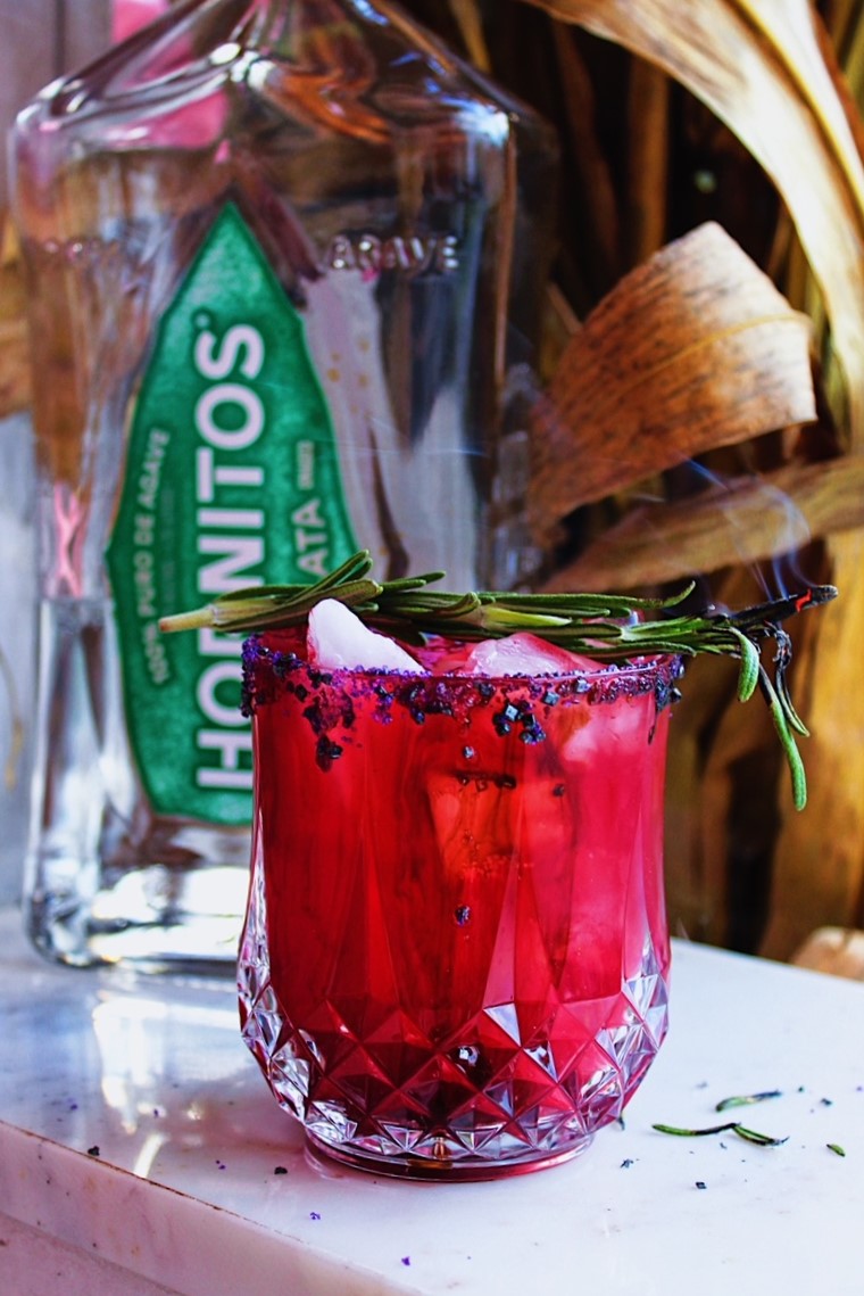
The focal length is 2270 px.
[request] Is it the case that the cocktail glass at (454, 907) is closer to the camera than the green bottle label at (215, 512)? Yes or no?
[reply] yes
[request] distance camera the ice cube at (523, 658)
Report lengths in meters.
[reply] Roughly 0.390 m.
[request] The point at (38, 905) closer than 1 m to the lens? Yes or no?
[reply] yes
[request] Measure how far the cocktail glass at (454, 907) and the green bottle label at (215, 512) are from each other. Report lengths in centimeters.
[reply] 16.8 cm
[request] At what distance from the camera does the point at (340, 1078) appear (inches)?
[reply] Estimated at 15.4 in.
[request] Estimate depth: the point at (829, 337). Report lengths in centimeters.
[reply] Roughly 53.0 cm from the viewpoint.
